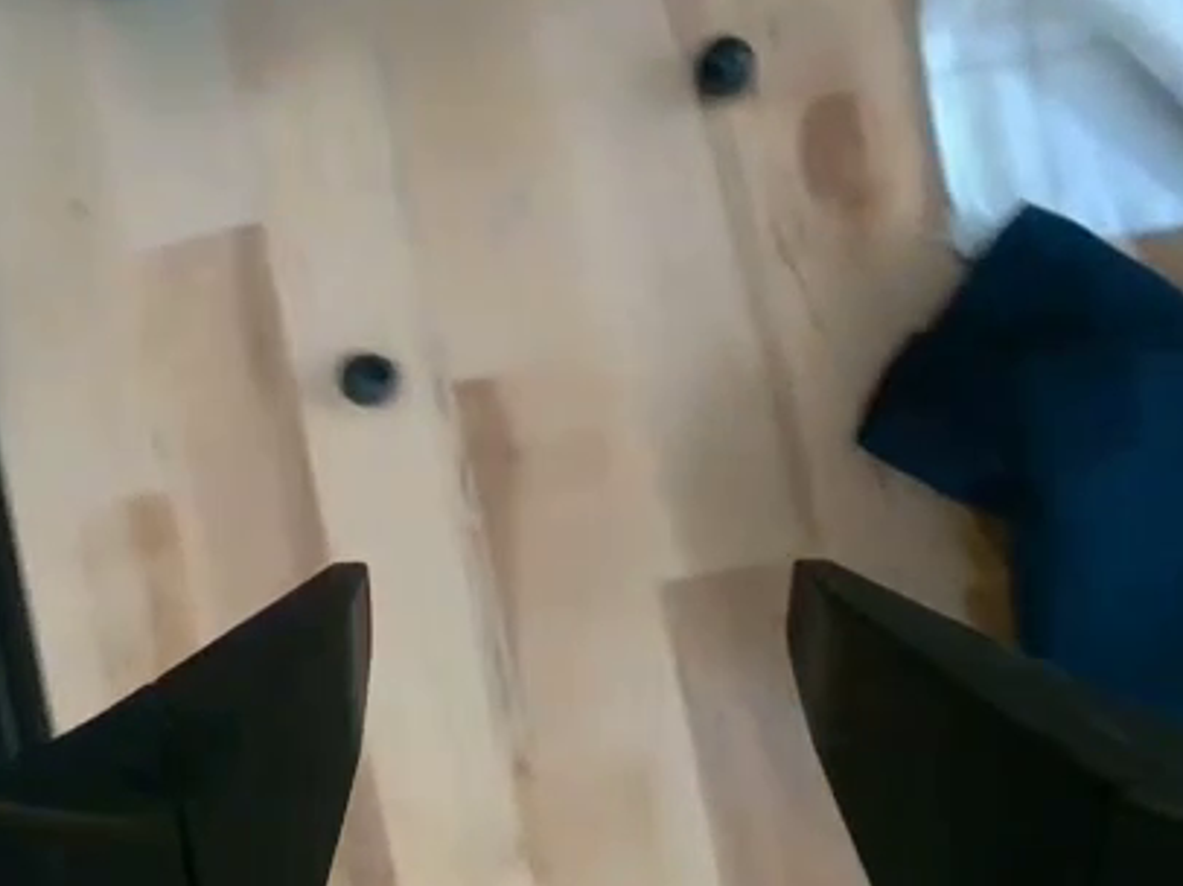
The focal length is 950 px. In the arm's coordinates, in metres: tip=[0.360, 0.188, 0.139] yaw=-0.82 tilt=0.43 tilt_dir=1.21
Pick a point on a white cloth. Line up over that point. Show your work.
White cloth: at (1172, 53)
Going straight down, the gripper lands at: (649, 517)
Gap right in the image: about 0.123 m
Gap up in the image: about 0.113 m
Image right, in the arm's axes = (cos(yaw), sin(yaw)) = (cos(-0.82), sin(-0.82)) = (0.682, -0.731)
Image up, in the arm's axes = (-sin(yaw), cos(yaw)) = (0.731, 0.682)
Move = gap right * image right + gap up * image up = 0.123 * (0.682, -0.731) + 0.113 * (0.731, 0.682) = (0.166, -0.013) m
Goal = tip + move = (0.360, 0.188) + (0.166, -0.013) = (0.526, 0.175) m
Length of the move = sqrt(0.166^2 + (-0.013)^2) = 0.167 m
Lined up to begin with (within 0.02 m)? 0.167 >= 0.02, so no
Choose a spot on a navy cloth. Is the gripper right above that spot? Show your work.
Navy cloth: at (1178, 438)
Going straight down, the gripper lands at: (649, 517)
Gap right in the image: about 0.108 m
Gap up in the image: about 0.021 m
Image right, in the arm's axes = (cos(yaw), sin(yaw)) = (cos(-0.82), sin(-0.82)) = (0.682, -0.731)
Image up, in the arm's axes = (-sin(yaw), cos(yaw)) = (0.731, 0.682)
Move = gap right * image right + gap up * image up = 0.108 * (0.682, -0.731) + 0.021 * (0.731, 0.682) = (0.089, -0.065) m
Goal = tip + move = (0.360, 0.188) + (0.089, -0.065) = (0.449, 0.123) m
Length of the move = sqrt(0.089^2 + (-0.065)^2) = 0.110 m
Lined up (within 0.02 m)? 0.110 >= 0.02, so no
